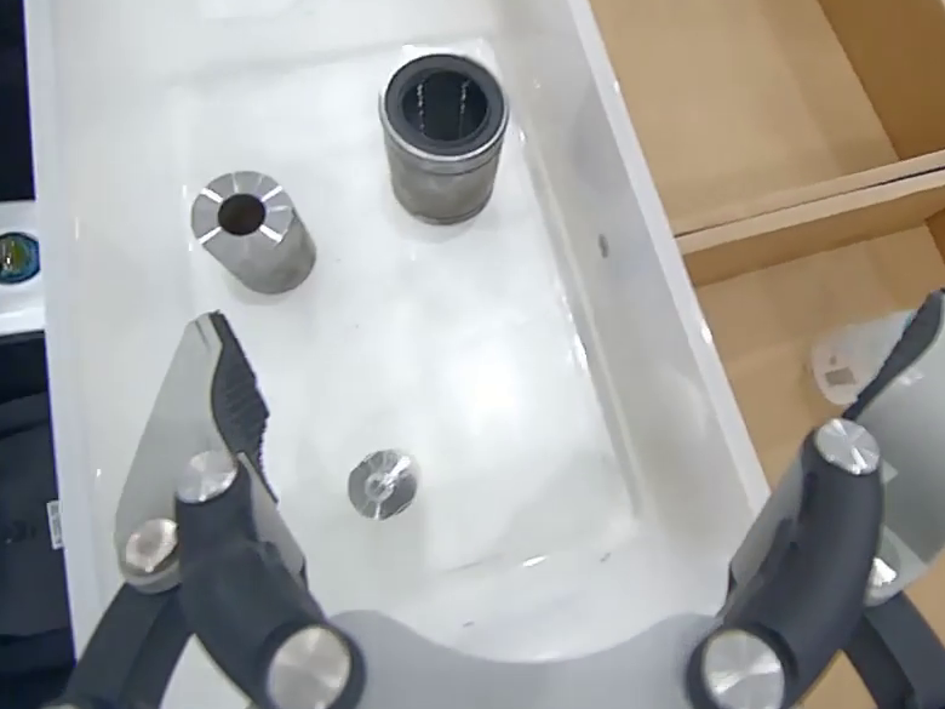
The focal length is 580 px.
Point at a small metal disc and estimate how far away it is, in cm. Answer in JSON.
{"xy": [384, 482], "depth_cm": 20.5}
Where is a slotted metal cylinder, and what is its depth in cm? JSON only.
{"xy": [251, 232], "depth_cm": 23.9}
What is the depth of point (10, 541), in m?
0.480
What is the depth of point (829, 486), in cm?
7.7
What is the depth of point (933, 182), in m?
0.261
